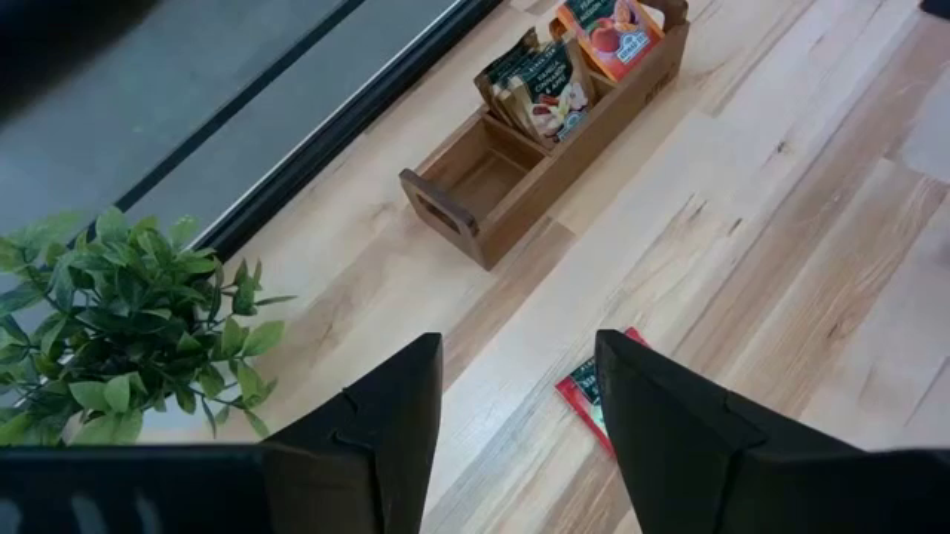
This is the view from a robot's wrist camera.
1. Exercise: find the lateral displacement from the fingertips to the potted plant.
8.0 inches to the left
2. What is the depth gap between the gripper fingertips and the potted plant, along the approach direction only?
around 5.5 inches
